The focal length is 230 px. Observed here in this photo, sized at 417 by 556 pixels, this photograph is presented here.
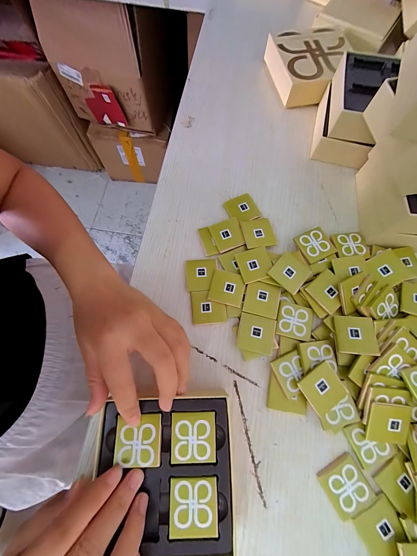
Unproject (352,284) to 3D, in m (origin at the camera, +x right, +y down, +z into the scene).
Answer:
(0.146, 0.006, 0.230)

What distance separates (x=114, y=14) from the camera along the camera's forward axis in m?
0.568

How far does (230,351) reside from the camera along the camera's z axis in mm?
232

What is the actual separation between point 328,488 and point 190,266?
0.785 feet

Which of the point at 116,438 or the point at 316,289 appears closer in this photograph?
the point at 116,438

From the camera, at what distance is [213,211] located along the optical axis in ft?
0.936

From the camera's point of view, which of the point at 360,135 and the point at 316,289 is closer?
the point at 316,289

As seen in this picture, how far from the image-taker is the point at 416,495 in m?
0.192

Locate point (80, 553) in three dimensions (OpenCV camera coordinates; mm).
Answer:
(-78, 167, 137)

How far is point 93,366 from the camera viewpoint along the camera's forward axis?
7.36 inches

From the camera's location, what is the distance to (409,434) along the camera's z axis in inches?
7.96

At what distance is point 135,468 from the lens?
6.85 inches

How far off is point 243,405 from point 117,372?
12.6 cm

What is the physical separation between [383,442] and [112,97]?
1.094 meters

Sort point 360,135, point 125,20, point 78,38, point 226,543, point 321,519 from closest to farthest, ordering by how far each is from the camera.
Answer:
point 226,543, point 321,519, point 360,135, point 125,20, point 78,38

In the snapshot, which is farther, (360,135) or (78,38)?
(78,38)

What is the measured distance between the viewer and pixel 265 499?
0.645ft

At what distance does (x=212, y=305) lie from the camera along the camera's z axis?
24.2 centimetres

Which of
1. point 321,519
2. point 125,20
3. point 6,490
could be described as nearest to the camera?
point 321,519

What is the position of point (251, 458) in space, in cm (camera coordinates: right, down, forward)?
(3.9, 16.4, 20.6)

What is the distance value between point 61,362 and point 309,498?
327 millimetres

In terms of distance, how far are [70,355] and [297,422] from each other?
12.11 inches

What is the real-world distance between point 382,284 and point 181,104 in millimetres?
350
